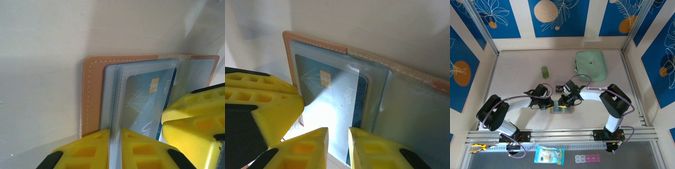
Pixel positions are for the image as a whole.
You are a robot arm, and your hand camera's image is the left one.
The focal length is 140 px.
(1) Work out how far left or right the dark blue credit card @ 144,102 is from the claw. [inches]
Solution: 0.8 right
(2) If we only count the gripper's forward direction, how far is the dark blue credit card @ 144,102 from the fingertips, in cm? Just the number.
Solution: 1.3
